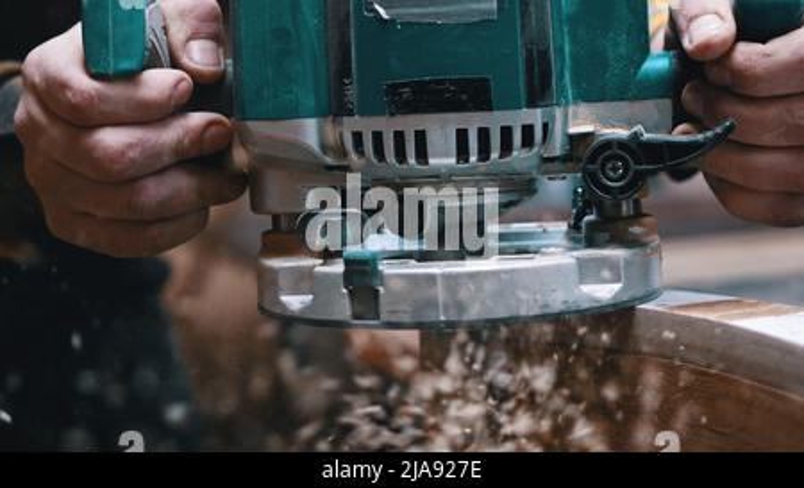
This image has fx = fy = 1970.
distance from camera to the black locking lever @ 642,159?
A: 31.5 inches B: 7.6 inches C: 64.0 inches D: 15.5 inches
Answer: A: 31.5 inches
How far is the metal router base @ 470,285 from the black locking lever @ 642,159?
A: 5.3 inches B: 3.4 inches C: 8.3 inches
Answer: B: 3.4 inches
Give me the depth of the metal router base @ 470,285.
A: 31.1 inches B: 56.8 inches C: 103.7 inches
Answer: A: 31.1 inches
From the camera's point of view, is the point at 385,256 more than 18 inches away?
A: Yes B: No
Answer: A: Yes
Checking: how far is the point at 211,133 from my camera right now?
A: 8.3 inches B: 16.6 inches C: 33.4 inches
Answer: C: 33.4 inches
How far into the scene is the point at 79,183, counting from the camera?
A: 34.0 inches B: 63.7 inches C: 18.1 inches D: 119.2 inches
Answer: A: 34.0 inches
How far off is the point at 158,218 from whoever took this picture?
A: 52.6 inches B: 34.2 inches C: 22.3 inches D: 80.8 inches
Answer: B: 34.2 inches
